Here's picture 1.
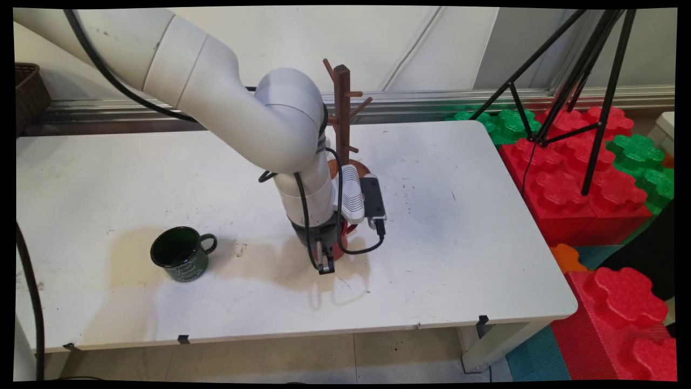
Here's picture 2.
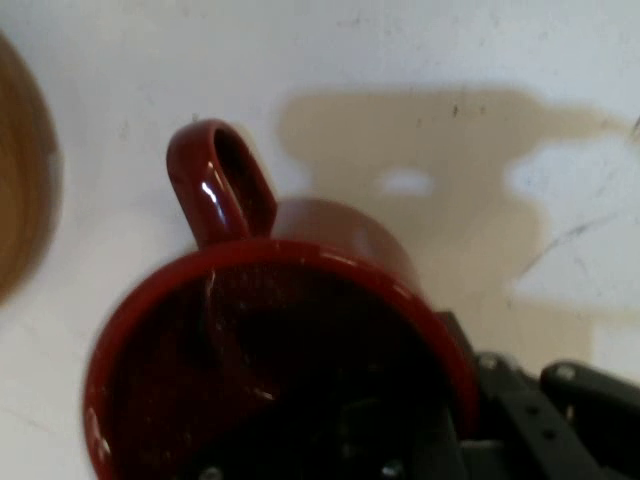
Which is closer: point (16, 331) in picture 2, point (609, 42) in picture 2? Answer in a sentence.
Point (609, 42) in picture 2 is closer to the camera.

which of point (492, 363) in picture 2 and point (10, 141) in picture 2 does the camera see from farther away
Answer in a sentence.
My answer is point (10, 141) in picture 2.

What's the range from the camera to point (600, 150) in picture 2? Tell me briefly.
Depth: 8.3 inches.

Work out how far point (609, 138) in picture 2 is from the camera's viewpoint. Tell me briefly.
8.2 inches, roughly.

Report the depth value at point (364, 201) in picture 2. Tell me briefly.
About 8.9 inches from the camera.

